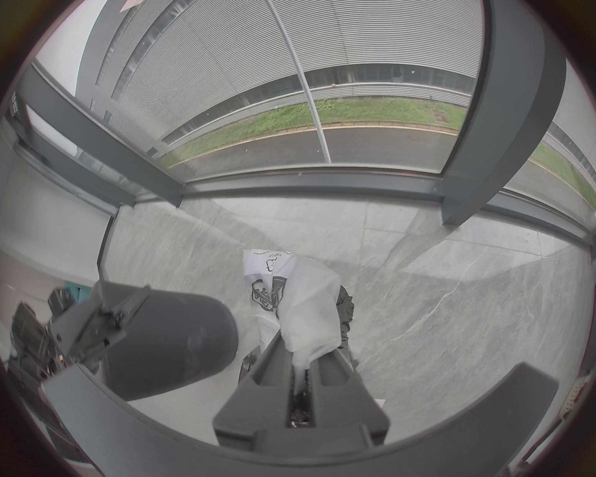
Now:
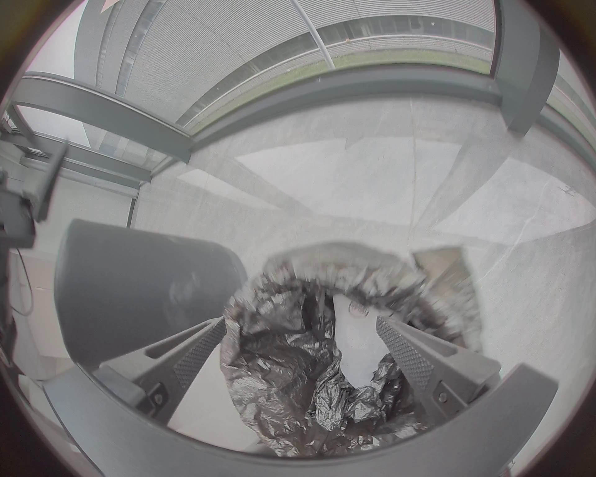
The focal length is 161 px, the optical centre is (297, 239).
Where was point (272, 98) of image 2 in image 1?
[261, 178]
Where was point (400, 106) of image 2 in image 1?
[357, 208]
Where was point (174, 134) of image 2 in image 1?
[169, 179]
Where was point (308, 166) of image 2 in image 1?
[286, 249]
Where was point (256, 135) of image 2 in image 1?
[245, 207]
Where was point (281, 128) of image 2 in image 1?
[266, 208]
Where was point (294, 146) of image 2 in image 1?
[276, 229]
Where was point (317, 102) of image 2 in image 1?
[296, 191]
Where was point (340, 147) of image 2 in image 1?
[310, 238]
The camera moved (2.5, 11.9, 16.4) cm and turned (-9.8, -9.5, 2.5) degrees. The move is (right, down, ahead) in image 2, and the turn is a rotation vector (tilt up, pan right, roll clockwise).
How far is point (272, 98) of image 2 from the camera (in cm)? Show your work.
Match in image 1: (261, 178)
Lens distortion: too large to triangulate
Depth by eye ≈ 42.3 cm
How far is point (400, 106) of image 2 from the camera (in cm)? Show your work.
Match in image 1: (357, 208)
Lens distortion: too large to triangulate
Depth by eye ≈ 26.3 cm
